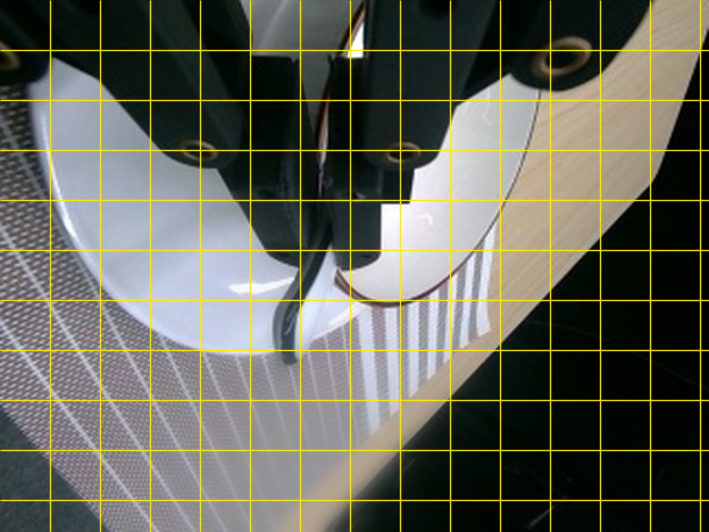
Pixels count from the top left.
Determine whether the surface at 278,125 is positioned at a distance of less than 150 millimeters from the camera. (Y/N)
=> Y.
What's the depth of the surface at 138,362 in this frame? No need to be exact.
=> Roughly 183 millimeters.
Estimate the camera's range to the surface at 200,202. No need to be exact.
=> Roughly 169 millimeters.
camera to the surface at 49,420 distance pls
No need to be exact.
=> Roughly 166 millimeters.
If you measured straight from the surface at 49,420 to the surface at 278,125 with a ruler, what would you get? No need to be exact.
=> Roughly 149 millimeters.
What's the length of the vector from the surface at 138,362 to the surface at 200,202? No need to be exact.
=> Roughly 65 millimeters.
